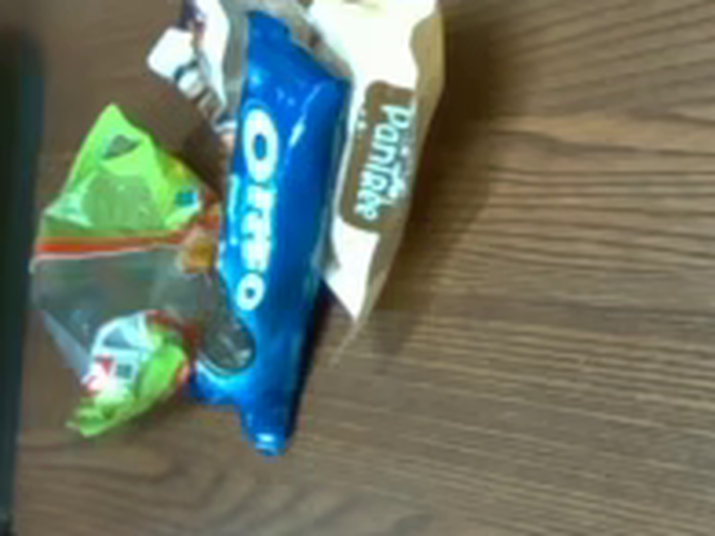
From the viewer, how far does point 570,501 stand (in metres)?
0.453

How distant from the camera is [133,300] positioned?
58.0 centimetres

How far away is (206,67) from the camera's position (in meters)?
0.587

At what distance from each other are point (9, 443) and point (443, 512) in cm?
35.3

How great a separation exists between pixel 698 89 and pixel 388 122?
0.414 feet

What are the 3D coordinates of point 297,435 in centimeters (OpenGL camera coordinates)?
(-2.4, -7.6, -57.5)

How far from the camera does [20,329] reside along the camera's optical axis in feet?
2.508

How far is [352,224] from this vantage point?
0.498 meters

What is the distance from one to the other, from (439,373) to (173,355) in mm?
123

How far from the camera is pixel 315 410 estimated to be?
22.24 inches

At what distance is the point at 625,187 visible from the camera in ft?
1.428

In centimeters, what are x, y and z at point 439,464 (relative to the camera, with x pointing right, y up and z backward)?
(3.6, -8.1, -50.5)

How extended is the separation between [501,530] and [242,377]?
14.0 centimetres

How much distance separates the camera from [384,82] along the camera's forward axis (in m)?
0.467

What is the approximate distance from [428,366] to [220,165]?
7.01 inches

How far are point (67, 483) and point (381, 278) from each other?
299 millimetres

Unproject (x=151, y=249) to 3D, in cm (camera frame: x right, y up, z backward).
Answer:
(-9.6, 1.0, -60.5)

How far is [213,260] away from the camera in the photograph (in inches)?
22.88
